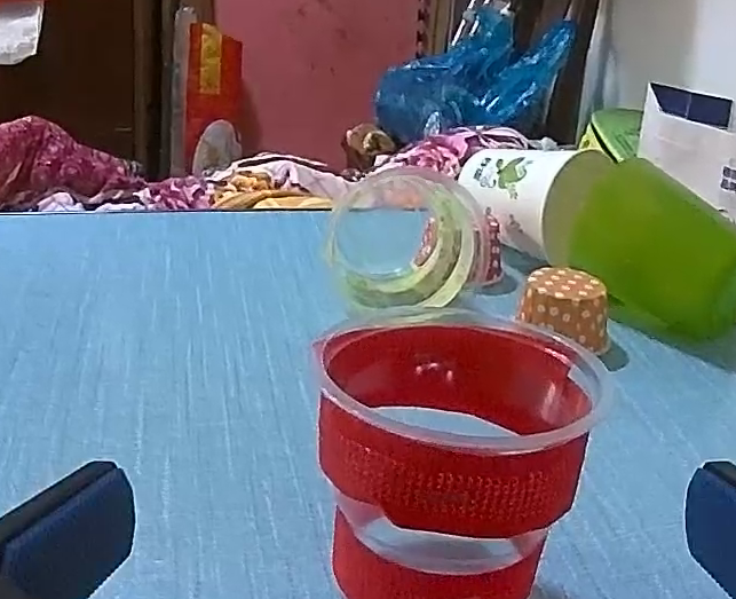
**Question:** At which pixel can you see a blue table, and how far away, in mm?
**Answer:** column 41, row 356, 336 mm

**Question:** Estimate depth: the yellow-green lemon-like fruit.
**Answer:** I don't see the yellow-green lemon-like fruit anywhere in the frame.

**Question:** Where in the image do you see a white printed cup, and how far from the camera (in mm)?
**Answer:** column 522, row 189, 447 mm

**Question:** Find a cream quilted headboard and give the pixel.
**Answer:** The camera can't see the cream quilted headboard from here.

